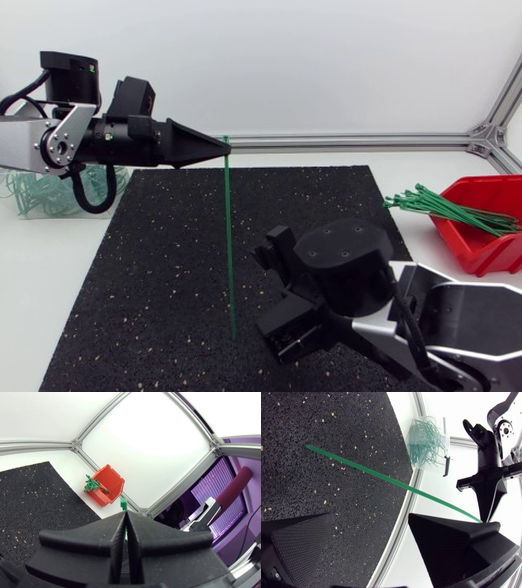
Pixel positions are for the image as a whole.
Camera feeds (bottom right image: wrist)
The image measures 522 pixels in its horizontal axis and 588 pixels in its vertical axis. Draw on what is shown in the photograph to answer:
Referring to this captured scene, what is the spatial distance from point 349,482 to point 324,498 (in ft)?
0.19

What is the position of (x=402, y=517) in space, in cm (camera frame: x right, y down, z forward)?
(5.5, 12.9, 58.4)

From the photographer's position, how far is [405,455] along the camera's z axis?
0.46 meters

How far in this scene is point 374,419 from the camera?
0.24 meters

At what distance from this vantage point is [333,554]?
202mm

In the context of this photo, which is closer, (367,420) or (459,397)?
(367,420)

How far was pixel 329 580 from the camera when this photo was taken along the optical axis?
19.8 centimetres

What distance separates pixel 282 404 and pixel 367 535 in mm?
331

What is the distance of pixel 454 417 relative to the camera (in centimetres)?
59.2

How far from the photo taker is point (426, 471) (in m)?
0.72

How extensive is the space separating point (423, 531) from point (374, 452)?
228 mm

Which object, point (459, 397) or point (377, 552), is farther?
point (459, 397)

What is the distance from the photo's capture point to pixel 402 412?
0.41 meters

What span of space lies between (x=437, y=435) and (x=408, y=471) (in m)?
0.20

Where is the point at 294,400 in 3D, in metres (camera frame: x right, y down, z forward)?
(-0.113, -0.110, 0.086)

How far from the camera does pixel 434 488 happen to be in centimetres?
65.4

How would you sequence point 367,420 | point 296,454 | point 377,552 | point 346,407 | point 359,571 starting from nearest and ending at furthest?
point 296,454 → point 346,407 → point 367,420 → point 359,571 → point 377,552

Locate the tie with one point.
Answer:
[382,476]
